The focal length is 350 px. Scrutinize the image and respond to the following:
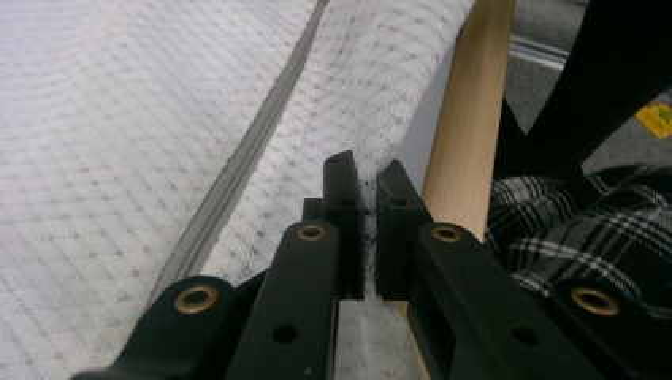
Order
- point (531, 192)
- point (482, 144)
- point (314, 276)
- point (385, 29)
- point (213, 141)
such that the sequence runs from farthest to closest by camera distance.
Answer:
1. point (531, 192)
2. point (482, 144)
3. point (213, 141)
4. point (385, 29)
5. point (314, 276)

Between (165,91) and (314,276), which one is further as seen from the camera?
(165,91)

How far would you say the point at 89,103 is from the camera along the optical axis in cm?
13.3

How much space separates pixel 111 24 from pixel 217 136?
0.251 ft

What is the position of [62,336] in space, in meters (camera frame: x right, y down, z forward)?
(-0.078, 0.042, 0.097)

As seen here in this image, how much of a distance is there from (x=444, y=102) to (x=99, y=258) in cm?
15.3

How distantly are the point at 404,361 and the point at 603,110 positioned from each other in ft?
1.065

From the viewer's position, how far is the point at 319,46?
0.501 feet

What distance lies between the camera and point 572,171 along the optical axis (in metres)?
0.250

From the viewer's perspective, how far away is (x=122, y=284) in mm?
105

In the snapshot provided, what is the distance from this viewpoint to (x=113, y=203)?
0.116m

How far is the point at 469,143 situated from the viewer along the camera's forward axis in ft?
0.515

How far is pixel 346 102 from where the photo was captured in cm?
12.7

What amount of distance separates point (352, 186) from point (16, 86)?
143 millimetres

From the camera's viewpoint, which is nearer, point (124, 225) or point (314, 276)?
point (314, 276)

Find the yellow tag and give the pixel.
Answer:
[658,119]

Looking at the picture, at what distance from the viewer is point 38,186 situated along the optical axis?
0.116m

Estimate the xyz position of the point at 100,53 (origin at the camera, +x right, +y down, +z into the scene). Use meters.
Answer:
(-0.099, -0.058, 0.144)
